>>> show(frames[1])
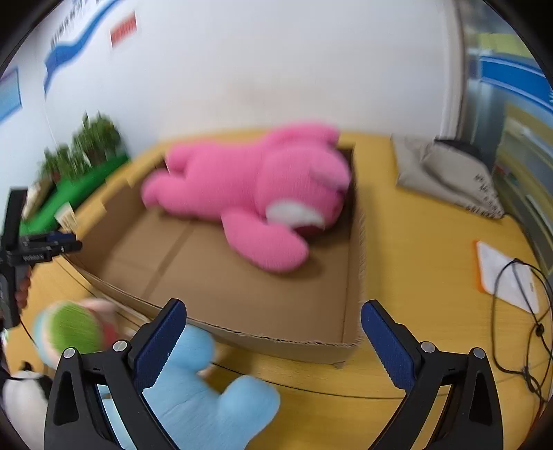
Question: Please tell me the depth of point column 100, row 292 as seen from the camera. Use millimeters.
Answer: 271

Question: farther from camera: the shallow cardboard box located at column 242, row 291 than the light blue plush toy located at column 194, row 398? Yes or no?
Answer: yes

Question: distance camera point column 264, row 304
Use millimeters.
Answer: 246

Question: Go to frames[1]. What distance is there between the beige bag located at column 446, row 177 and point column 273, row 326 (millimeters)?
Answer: 456

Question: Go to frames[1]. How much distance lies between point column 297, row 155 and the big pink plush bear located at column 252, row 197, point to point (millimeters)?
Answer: 82

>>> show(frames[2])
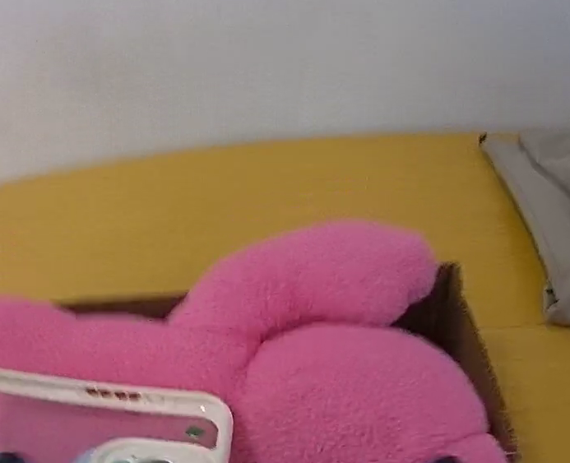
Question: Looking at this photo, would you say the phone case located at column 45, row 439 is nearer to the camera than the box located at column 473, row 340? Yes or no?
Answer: yes

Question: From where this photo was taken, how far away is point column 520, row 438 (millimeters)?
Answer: 290

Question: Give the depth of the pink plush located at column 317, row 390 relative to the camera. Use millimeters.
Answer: 201

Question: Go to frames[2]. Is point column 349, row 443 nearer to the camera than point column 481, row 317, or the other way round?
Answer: point column 349, row 443

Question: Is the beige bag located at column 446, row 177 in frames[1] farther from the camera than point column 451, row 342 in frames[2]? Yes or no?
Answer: yes

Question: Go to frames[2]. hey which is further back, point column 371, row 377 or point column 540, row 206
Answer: point column 540, row 206

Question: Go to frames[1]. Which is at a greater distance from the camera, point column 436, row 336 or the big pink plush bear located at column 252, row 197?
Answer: big pink plush bear located at column 252, row 197

